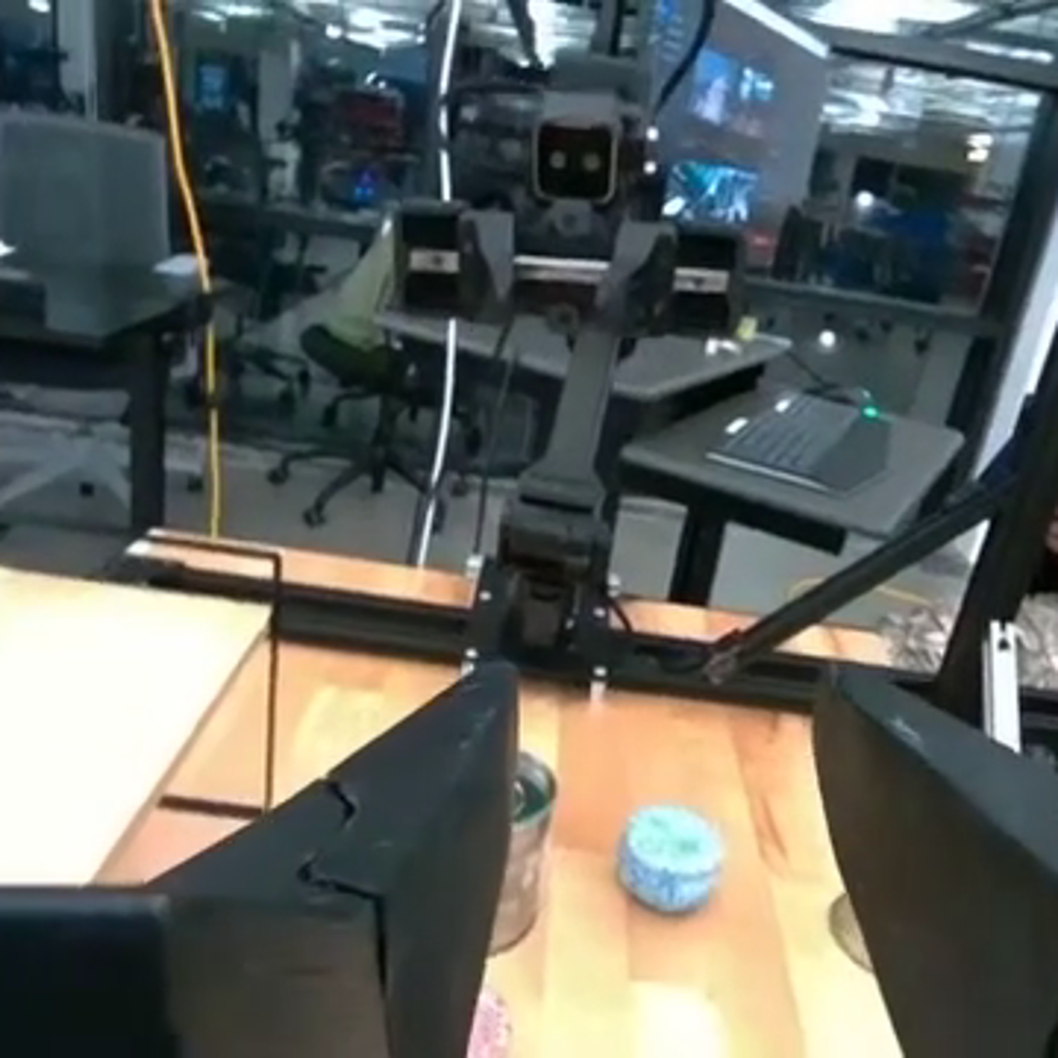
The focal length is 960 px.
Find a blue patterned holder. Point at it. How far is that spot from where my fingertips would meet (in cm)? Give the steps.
Where the fingertips would meet: at (663, 706), depth ≈ 11.0 cm
Blue patterned holder: at (674, 841), depth ≈ 57.5 cm
Ahead = object depth - fingertip depth = 57.5 - 11.0 = 46.5 cm
Right of the fingertips ≈ 5.0 cm
Down from the fingertips ≈ 16.4 cm
Distance = sqrt(ahead^2 + right^2 + down^2) = sqrt(46.5^2 + 5.0^2 + 16.4^2) = 49.6 cm
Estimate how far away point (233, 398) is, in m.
3.607
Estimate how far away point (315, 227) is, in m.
3.522
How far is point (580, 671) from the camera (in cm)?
79.0
